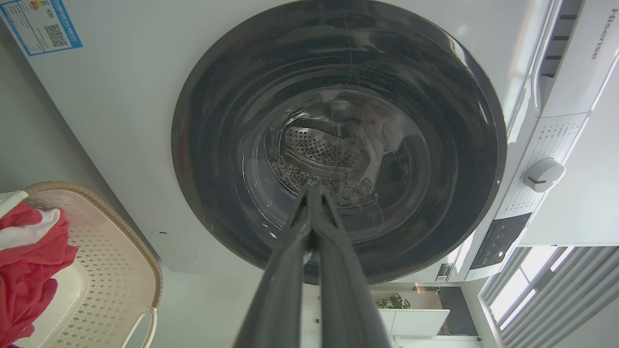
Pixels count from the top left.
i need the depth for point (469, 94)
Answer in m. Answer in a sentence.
It's about 0.262 m away.

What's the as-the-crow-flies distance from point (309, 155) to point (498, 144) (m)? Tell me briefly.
Around 0.268 m.

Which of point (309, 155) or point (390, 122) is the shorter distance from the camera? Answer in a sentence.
That would be point (390, 122).

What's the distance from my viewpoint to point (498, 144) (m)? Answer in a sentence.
It's roughly 0.281 m from the lens.

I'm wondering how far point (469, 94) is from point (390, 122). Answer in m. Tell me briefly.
0.104 m or so.

